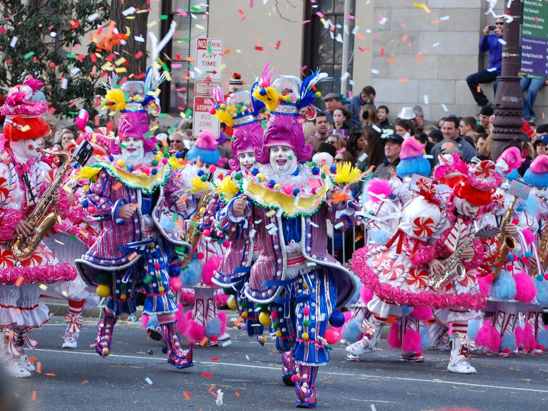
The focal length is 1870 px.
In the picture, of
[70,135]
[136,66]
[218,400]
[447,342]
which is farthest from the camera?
[136,66]

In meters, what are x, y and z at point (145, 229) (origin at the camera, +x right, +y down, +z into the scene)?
(-0.99, 0.19, 14.38)

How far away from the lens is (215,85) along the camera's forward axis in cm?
2375

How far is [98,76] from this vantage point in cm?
2847

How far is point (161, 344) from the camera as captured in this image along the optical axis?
18203 millimetres

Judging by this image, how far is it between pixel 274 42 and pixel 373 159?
13908 mm

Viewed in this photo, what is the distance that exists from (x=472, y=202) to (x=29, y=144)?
3557 millimetres

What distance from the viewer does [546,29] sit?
26.2m

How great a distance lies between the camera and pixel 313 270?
40.7 feet

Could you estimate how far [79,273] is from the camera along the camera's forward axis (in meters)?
14.4

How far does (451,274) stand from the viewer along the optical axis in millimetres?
15352

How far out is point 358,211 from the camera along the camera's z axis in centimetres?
1248

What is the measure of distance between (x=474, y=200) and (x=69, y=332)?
4224 millimetres

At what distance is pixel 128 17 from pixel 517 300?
1049 cm

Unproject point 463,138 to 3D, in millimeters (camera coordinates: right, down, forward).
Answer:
(2184, -766, 21485)

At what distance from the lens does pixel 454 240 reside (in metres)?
15.3

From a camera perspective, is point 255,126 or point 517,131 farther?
point 517,131

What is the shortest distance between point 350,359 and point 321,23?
741 inches

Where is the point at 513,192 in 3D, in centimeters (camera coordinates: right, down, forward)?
(227, -12, 1775)

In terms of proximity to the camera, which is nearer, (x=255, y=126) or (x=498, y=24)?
(x=255, y=126)

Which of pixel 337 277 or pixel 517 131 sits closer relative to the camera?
pixel 337 277

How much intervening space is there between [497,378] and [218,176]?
11.1ft

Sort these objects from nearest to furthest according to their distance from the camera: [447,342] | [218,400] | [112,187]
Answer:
1. [218,400]
2. [112,187]
3. [447,342]
